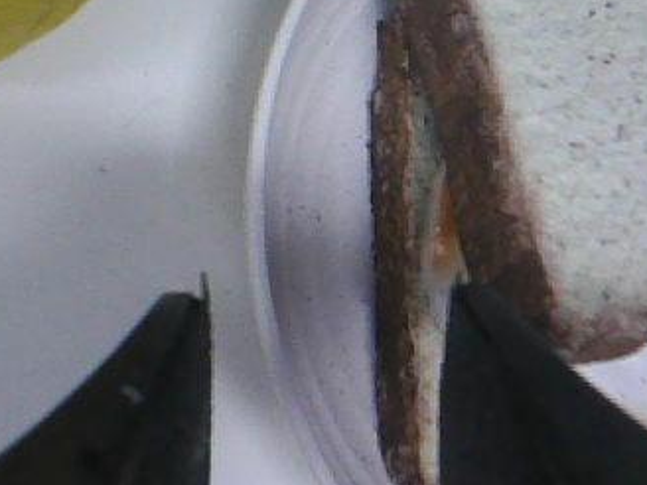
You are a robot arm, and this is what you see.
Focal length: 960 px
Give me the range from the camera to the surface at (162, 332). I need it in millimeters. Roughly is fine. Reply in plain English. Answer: That's 105 mm.
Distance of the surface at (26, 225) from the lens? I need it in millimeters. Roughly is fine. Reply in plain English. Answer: Its depth is about 194 mm.
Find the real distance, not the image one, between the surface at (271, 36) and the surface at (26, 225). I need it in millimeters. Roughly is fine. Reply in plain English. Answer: It's about 72 mm.
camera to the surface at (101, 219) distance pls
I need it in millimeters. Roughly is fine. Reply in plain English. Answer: About 202 mm from the camera.
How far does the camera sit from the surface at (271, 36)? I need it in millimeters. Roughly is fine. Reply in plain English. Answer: Somewhere near 225 mm.
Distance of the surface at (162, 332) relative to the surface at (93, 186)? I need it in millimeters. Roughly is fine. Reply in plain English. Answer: It comes to 103 mm.
